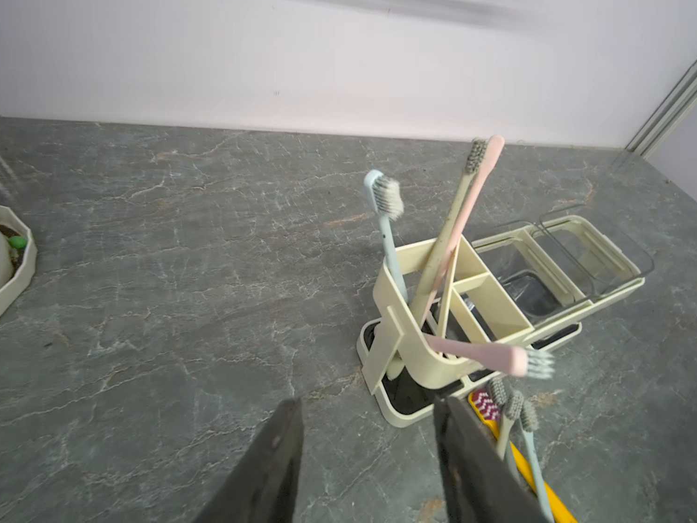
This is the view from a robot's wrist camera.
What's the depth to the holder at (400,336)?
7.7 inches
Operator check: the holder at (400,336) left or right of TCP?
right
